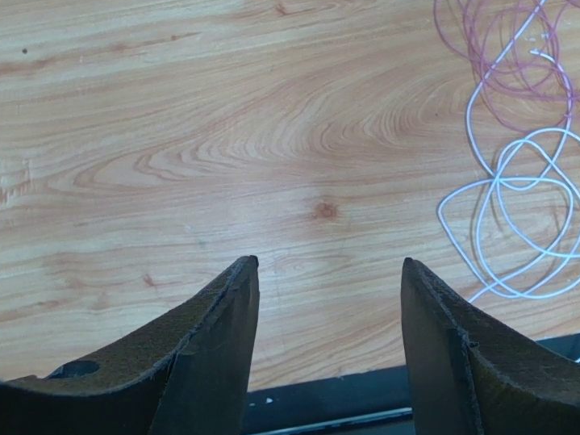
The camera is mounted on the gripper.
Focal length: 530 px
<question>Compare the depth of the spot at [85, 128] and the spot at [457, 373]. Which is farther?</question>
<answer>the spot at [85, 128]</answer>
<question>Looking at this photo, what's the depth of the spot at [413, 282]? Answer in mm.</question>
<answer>126 millimeters</answer>
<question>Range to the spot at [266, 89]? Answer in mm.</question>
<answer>362 millimeters</answer>
